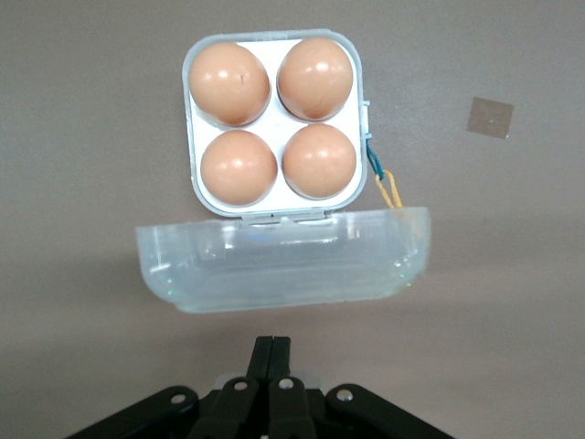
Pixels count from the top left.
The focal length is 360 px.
please estimate depth for the lid at column 283, row 265
[mm] Answer in JSON.
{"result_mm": 126}
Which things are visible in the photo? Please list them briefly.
Four eggs, an open container with a clear lid, a blue and yellow cord, a small brown square, and a black gripper.
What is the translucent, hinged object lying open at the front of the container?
It is the clear plastic lid of the container.
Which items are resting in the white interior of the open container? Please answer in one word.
Eggs
